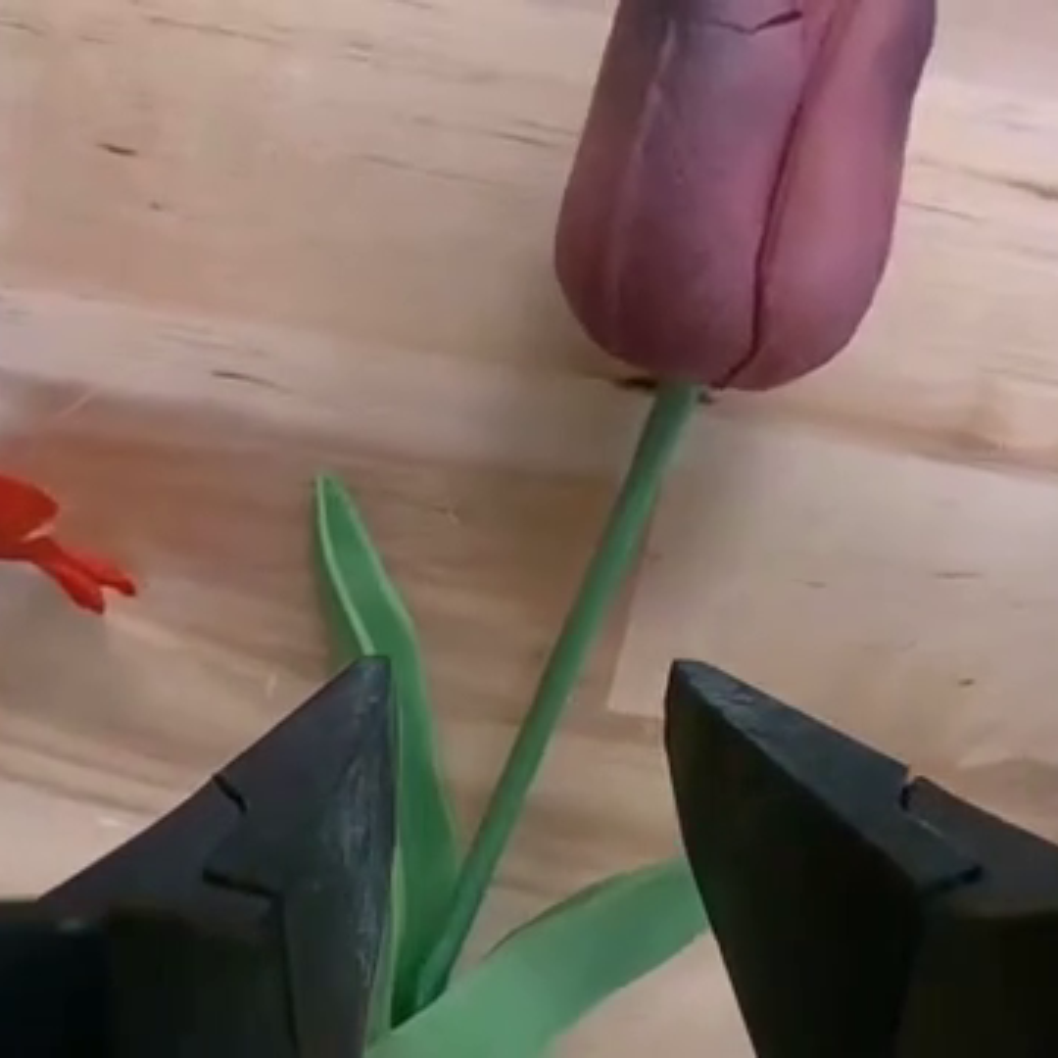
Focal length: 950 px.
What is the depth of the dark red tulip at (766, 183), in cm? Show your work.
Real span: about 3.2 cm
Endpoints: (581, 146), (895, 209)
Apparent span = sqrt((895 - 581)^2 + (209 - 146)^2) = 320 px
Depth = focal length * real span / apparent span = 950 * 3.2 / 320 = 9.5 cm
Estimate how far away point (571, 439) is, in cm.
12.8
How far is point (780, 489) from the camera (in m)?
0.127
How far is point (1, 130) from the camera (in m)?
0.126
